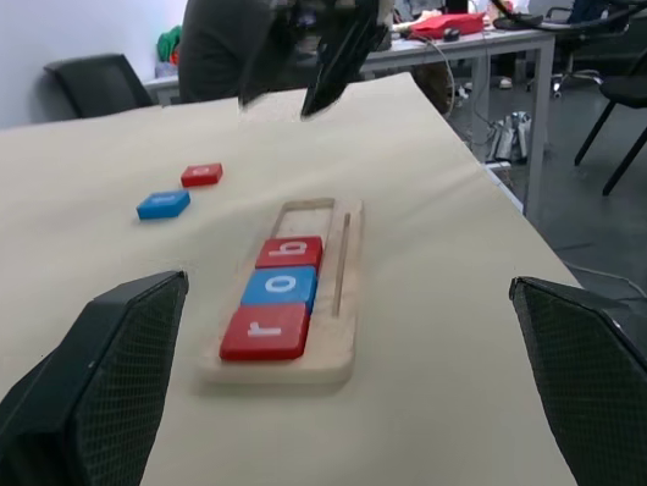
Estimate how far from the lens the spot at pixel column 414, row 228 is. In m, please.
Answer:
roughly 0.311 m
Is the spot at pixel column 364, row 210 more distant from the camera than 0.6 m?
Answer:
nope
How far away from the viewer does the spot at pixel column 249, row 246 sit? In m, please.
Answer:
roughly 0.318 m
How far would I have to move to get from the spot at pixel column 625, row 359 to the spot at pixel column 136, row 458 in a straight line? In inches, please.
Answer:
roughly 2.9 in
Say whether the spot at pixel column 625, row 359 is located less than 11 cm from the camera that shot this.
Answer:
yep
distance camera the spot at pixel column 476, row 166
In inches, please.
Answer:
roughly 15.4 in
